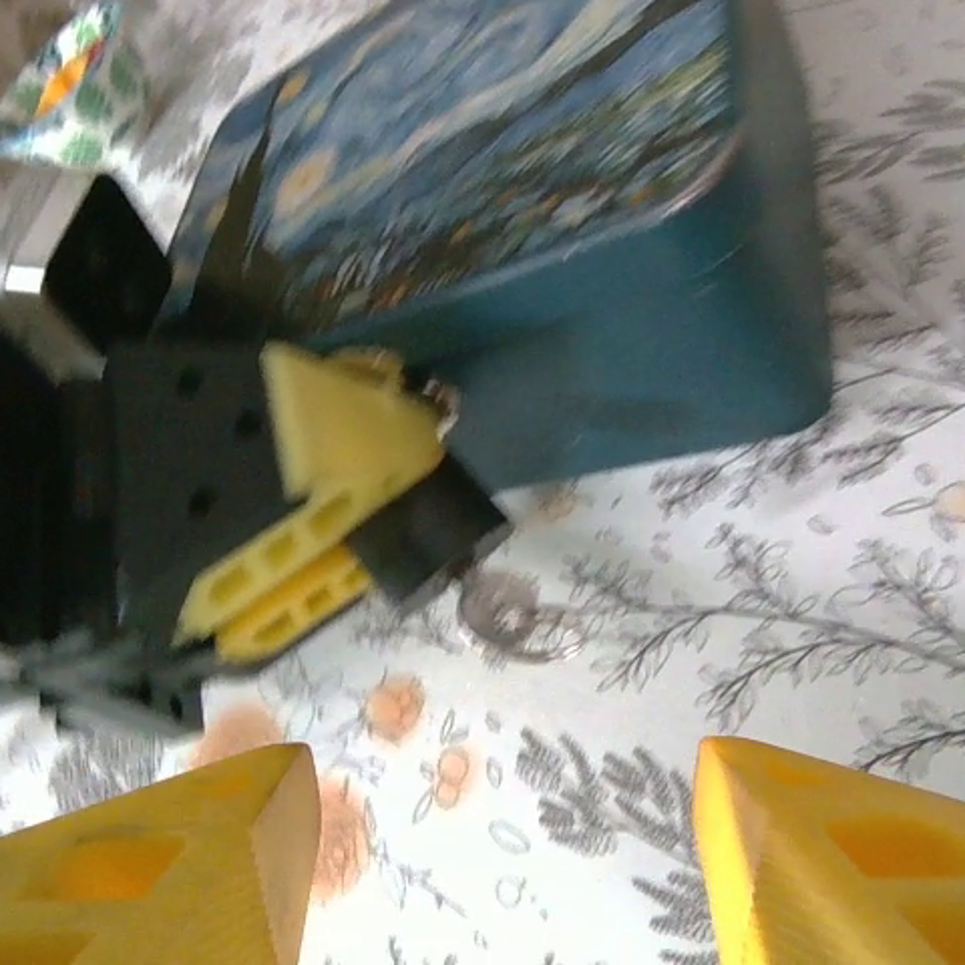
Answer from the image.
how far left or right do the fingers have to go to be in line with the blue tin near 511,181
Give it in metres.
Right by 0.002 meters.
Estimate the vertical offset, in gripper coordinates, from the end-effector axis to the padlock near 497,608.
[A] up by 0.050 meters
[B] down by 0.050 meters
[B]
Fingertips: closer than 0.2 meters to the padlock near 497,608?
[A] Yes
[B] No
[A]
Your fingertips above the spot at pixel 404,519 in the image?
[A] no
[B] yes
[A]
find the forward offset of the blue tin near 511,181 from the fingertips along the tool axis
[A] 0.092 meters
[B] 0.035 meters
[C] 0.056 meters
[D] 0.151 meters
[A]
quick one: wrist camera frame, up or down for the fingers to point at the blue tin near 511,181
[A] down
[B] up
[B]
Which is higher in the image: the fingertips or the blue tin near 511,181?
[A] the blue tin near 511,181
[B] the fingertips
[A]
